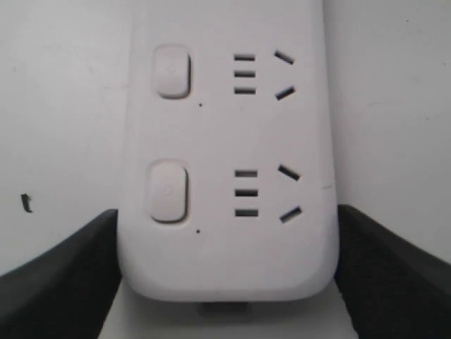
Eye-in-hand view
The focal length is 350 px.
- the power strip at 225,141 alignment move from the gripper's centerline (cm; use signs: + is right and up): (-0.1, 3.8)
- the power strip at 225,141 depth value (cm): 10.7
